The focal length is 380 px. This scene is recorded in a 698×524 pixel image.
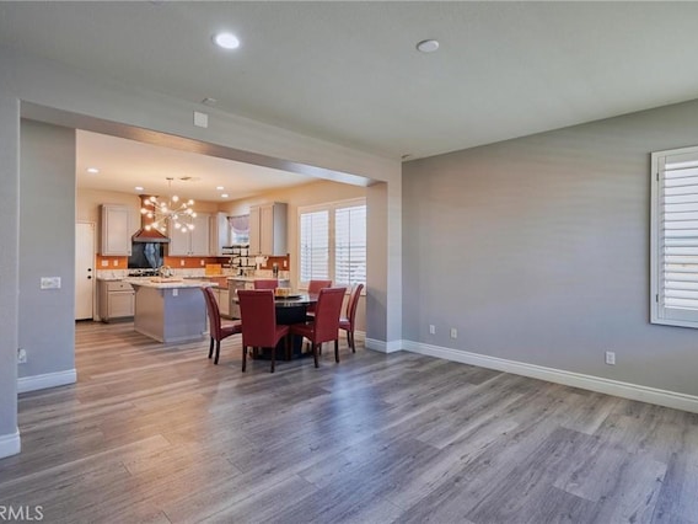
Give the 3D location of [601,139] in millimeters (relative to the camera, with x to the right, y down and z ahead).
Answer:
(2628, -1272, 3953)

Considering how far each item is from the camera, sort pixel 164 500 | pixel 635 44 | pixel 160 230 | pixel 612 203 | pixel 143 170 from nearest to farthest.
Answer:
1. pixel 164 500
2. pixel 635 44
3. pixel 612 203
4. pixel 143 170
5. pixel 160 230

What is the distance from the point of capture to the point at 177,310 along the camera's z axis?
20.4 feet

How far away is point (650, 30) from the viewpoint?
95.9 inches

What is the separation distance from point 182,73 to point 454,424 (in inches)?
141

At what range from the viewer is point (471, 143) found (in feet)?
15.7

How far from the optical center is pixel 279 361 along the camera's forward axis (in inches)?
204

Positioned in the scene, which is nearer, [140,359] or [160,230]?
[140,359]

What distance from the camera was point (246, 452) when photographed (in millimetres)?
2727

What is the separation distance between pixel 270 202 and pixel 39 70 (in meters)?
5.51

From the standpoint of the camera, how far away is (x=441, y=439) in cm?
294

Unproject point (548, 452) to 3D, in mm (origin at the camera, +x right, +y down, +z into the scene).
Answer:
(1454, 1381, 2766)

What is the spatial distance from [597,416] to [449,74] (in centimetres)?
322

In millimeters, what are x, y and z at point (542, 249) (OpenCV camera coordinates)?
(2240, -150, 4398)

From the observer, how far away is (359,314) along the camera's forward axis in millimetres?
6601

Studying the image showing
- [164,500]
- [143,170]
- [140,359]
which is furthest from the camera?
[143,170]

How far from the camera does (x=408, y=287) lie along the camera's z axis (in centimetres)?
573

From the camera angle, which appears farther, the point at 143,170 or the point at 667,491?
the point at 143,170

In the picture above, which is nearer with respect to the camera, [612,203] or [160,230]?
[612,203]

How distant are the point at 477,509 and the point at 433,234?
12.4ft

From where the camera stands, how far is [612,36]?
98.6 inches

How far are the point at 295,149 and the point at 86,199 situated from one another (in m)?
6.25

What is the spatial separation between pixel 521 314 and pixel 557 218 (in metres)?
1.19
